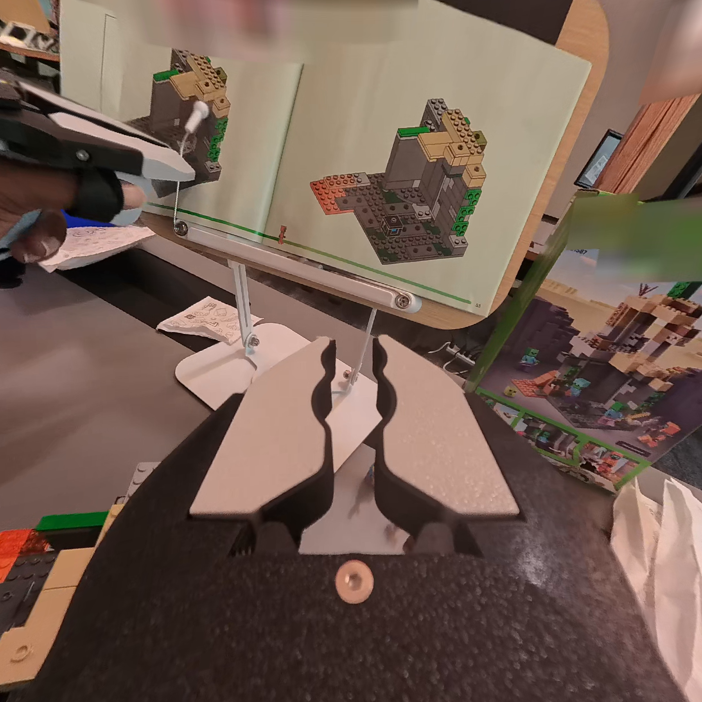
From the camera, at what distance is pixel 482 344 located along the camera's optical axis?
5.606 feet

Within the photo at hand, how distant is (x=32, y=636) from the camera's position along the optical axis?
119mm

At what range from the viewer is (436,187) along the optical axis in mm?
230

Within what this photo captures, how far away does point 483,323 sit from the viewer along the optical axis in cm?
187.3

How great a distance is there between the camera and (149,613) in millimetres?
45

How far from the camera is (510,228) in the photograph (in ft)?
0.753

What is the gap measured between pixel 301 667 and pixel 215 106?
1.026ft

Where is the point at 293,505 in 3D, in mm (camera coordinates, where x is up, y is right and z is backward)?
(-33, -12, -66)

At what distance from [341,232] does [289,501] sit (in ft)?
0.713

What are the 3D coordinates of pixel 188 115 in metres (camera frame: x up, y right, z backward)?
(0.178, -0.122, -0.247)

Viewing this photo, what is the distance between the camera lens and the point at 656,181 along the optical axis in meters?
3.562

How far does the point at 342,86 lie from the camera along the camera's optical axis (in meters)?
0.229

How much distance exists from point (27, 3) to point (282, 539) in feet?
11.865

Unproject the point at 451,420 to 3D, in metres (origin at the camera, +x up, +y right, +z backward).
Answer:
(-0.019, 0.027, -0.084)

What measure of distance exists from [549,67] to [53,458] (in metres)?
0.473

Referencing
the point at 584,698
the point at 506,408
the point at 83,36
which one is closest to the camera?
the point at 584,698

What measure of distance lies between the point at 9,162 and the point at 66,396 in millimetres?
225

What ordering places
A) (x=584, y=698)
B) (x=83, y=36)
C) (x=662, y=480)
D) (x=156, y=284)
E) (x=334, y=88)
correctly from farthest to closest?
(x=156, y=284)
(x=662, y=480)
(x=83, y=36)
(x=334, y=88)
(x=584, y=698)

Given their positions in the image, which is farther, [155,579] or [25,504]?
[25,504]

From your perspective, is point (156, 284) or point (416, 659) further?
point (156, 284)

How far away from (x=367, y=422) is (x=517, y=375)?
171mm

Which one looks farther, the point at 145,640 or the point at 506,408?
the point at 506,408

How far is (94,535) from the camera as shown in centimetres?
17.8
